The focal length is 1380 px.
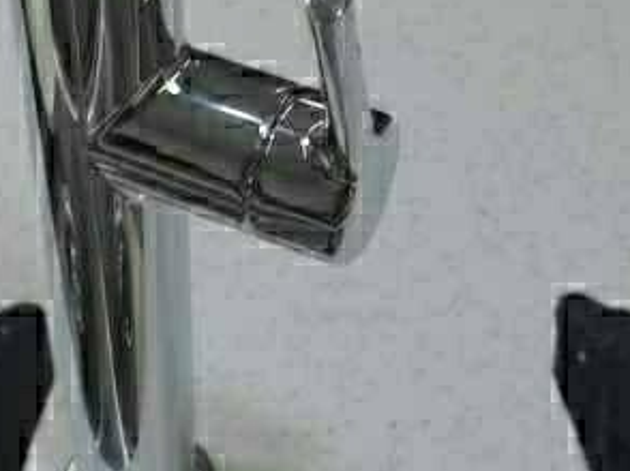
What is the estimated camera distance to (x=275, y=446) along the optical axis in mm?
498

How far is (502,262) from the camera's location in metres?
0.562

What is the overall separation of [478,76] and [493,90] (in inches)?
0.48

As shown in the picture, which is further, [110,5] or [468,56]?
[468,56]

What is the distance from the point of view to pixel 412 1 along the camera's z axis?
0.677 metres

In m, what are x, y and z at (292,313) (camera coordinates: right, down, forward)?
(-0.009, 0.031, 0.540)

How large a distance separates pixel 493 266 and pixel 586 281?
0.038 m

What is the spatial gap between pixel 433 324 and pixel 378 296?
0.025 meters

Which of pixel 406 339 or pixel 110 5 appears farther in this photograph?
pixel 406 339

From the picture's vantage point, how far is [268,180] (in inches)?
12.56

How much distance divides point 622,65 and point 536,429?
0.219 metres

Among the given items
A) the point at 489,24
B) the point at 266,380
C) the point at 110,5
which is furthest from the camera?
the point at 489,24

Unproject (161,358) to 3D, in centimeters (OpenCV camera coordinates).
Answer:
(-4.4, 3.6, 40.0)

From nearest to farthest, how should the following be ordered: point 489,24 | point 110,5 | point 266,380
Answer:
point 110,5 → point 266,380 → point 489,24

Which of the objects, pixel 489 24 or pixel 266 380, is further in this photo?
pixel 489 24

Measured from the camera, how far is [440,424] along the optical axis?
50.6 centimetres

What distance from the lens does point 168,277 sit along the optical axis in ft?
1.239

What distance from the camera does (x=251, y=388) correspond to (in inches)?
20.24

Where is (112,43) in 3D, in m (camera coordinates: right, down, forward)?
(-0.045, -0.043, 0.309)

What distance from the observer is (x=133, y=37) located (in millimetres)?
310

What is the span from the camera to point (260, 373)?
0.519 m

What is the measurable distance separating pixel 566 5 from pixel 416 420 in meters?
0.265
